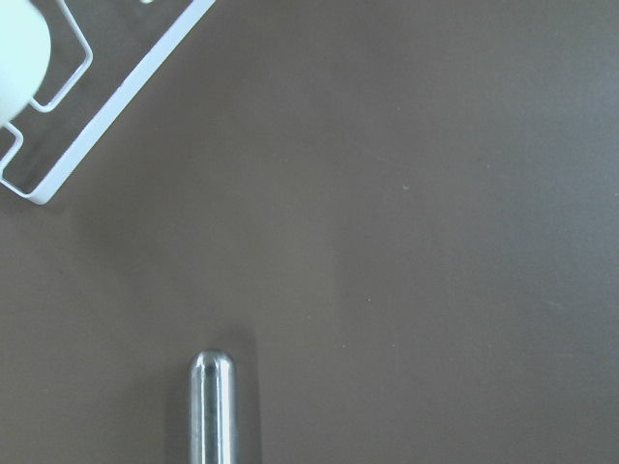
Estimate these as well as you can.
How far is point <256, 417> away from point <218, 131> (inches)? It's about 6.3 inches.
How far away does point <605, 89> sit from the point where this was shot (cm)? 27.7 centimeters, roughly.
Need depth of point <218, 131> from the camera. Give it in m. I'd say 0.263 meters.
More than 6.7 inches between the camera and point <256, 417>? yes
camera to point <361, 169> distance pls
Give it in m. Approximately 0.261 meters.
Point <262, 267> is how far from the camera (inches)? Point <262, 267> sits about 9.7 inches away.
